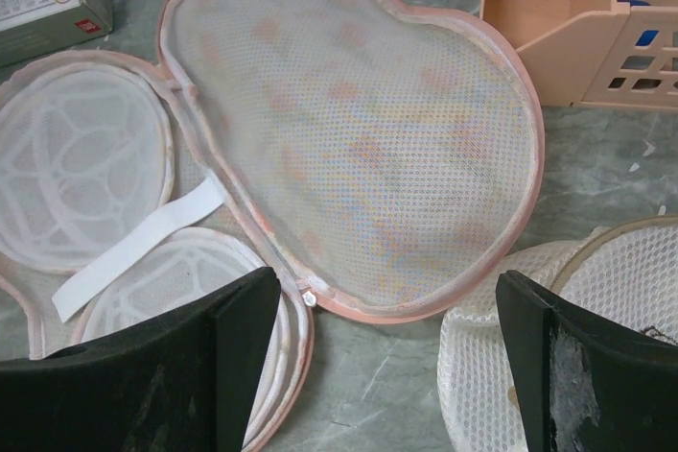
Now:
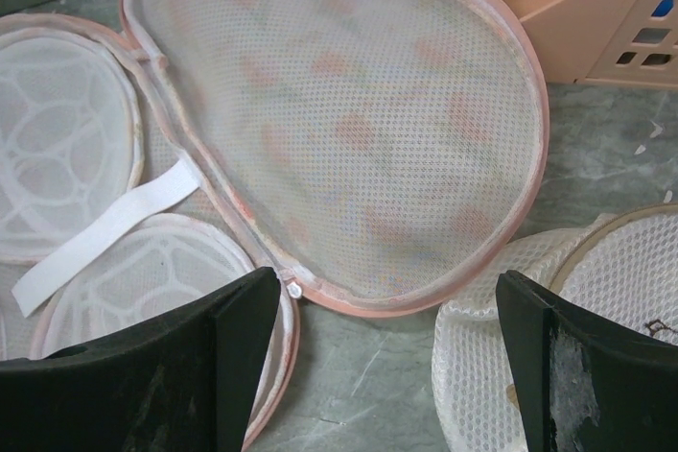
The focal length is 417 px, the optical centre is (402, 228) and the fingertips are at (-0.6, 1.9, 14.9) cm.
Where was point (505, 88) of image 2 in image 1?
[503, 111]
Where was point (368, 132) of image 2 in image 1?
[379, 152]
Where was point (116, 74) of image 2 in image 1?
[152, 102]
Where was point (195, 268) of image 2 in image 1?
[218, 278]
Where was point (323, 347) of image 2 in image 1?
[336, 353]
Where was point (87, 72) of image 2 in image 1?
[126, 101]
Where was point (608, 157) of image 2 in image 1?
[604, 175]
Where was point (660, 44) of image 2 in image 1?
[647, 70]
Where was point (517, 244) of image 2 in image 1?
[517, 255]
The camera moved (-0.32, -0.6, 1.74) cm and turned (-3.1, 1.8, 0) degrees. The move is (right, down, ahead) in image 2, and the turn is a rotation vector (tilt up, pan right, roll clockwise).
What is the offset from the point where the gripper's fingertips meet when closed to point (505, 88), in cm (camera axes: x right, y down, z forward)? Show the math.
Match in image 1: (503, 111)
Lens distortion: small
With the camera's turn undone = (503, 111) rotated by (3.1, -1.8, 0) degrees = (491, 87)
Disparity in x = 491 - 505 = -14 px
Pixels from centre = 491 - 402 = 89 px
Depth = (focal length * move right - pixels from centre * move ahead) / disparity = (417 * (-0.32) - 89 * 1.74) / (-14) = (-133.44 - 154.86) / (-14) = -288.3 / (-14) = 20.6 cm
Right of the camera = (x - centre x) * depth / focal length = (505 - 402) * 20.6 / 417 = 5.1 cm
Down from the camera = (y - centre y) * depth / focal length = (88 - 228) * 20.6 / 417 = -6.9 cm
Offset = (right, down, depth) - fingertips = (5.1, -6.9, 20.6) - (-0.6, 1.9, 14.9) = (5.7, -8.8, 5.7) cm
Would the fingertips close on that exact spot? no
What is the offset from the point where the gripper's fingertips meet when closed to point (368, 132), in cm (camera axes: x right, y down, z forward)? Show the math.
Match in image 1: (379, 152)
Lens distortion: small
With the camera's turn undone = (379, 152) rotated by (3.1, -1.8, 0) degrees = (365, 128)
Disparity in y = 128 - 132 = -4 px, too small to triangulate
Depth by eye ~ 21.5 cm
Right of the camera = (x - centre x) * depth / focal length = (368 - 402) * 21.5 / 417 = -1.8 cm
Down from the camera = (y - centre y) * depth / focal length = (132 - 228) * 21.5 / 417 = -4.9 cm
Offset = (right, down, depth) - fingertips = (-1.8, -4.9, 21.5) - (-0.6, 1.9, 14.9) = (-1.2, -6.8, 6.6) cm
Would the fingertips close on that exact spot? no
